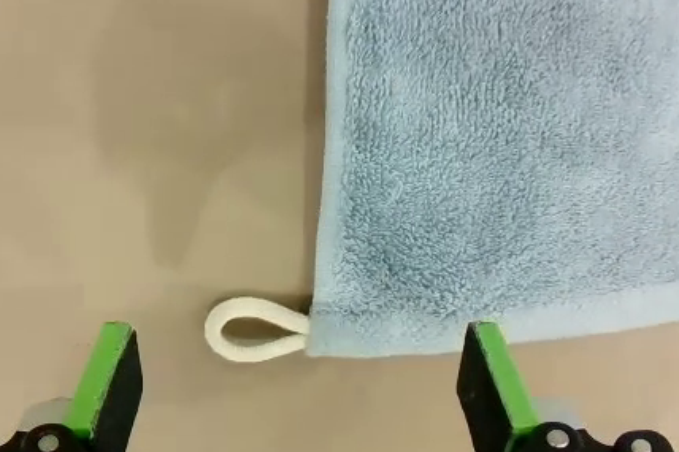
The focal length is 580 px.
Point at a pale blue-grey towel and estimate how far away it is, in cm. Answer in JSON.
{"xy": [554, 164], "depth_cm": 15.8}
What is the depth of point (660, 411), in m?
0.210
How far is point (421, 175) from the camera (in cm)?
15.8
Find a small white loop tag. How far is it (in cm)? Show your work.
Location: (257, 308)
Endpoints: (205, 329), (308, 329)
Size in the image = 308 - 205 = 103 px
Real size ≈ 3.2 cm
Depth = focal length × real size / size in the image = 580 × 3.2 / 103 = 18.0 cm
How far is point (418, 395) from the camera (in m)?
0.192
